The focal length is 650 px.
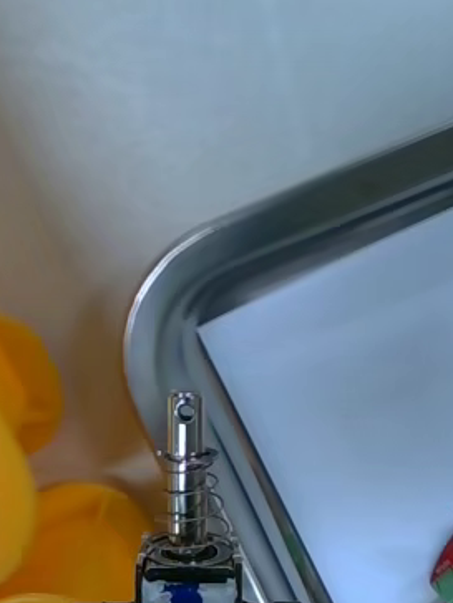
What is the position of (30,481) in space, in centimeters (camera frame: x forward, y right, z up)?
(13.9, -4.3, -3.9)

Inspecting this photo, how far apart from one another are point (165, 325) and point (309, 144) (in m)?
0.068

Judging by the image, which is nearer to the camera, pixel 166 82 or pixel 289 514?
pixel 166 82

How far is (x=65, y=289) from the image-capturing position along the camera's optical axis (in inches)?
7.79

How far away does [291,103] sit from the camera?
189 mm

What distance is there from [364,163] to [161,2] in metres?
0.072

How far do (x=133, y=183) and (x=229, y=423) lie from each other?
0.080 meters

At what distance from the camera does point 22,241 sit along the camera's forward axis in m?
0.194

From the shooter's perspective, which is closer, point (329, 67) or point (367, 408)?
point (329, 67)

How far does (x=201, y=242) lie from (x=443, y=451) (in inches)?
4.36

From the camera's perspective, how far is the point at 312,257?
0.648 ft

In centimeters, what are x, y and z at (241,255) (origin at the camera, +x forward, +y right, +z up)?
(17.3, 0.4, 1.2)

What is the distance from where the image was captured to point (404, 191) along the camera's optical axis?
17.6 centimetres

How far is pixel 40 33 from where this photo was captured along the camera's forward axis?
181mm

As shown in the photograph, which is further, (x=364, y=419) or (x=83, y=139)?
(x=364, y=419)

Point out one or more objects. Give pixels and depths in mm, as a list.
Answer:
- metal tray (166, 282): 170 mm

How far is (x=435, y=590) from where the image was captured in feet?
0.728

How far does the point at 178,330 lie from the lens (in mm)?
186
